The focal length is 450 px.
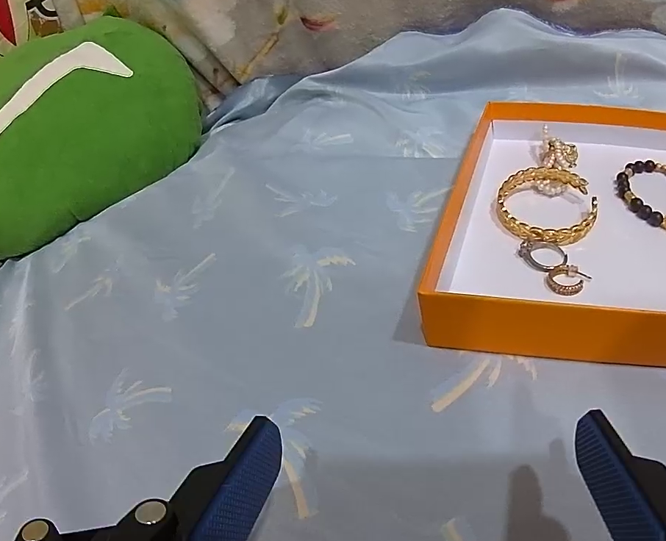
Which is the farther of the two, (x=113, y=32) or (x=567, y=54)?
(x=113, y=32)

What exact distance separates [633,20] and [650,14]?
0.067 feet

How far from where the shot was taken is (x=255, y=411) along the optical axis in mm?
180

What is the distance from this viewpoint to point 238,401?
0.186 m

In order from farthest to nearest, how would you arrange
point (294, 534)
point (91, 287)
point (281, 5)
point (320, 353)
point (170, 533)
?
point (281, 5) → point (91, 287) → point (320, 353) → point (294, 534) → point (170, 533)

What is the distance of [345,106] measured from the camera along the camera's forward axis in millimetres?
392

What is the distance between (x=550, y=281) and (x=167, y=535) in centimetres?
18.3

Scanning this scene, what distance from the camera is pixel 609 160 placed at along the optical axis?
0.260 metres

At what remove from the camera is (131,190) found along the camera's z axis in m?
0.421

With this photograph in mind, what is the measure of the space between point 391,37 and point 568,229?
0.307 metres

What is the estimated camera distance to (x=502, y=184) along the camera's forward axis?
24.3 centimetres

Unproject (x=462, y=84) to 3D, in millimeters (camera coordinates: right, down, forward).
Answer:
(105, -162, 355)

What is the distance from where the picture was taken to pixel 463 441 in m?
0.145

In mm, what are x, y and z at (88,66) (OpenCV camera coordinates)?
(-281, -222, 413)

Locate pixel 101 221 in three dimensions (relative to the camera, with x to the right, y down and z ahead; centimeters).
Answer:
(-21.5, -4.6, 37.7)

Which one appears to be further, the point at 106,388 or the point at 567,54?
the point at 567,54

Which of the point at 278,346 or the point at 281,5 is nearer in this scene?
the point at 278,346

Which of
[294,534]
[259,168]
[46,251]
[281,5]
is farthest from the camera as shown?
[281,5]

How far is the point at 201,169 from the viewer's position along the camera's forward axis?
1.218 feet

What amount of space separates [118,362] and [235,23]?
390 mm

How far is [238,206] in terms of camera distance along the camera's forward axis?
311mm

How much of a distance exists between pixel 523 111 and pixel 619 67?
0.329 feet

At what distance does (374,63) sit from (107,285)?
0.294 meters
